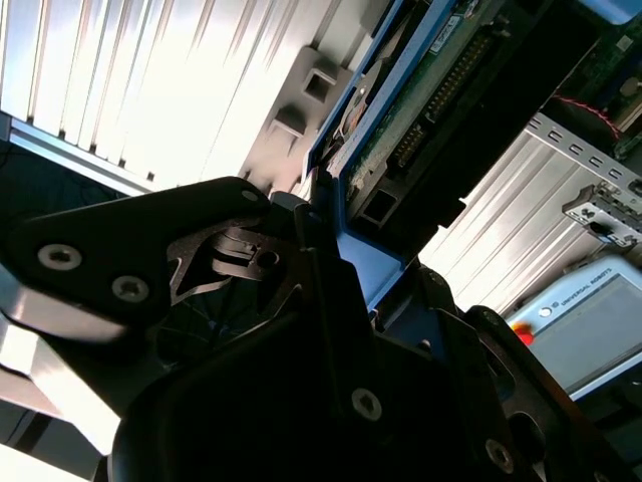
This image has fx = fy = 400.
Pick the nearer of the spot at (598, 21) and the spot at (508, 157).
The spot at (598, 21)

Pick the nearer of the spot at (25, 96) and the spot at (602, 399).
The spot at (25, 96)

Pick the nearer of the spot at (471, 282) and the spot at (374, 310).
The spot at (374, 310)

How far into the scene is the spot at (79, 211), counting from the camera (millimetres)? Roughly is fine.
Approximately 79 millimeters

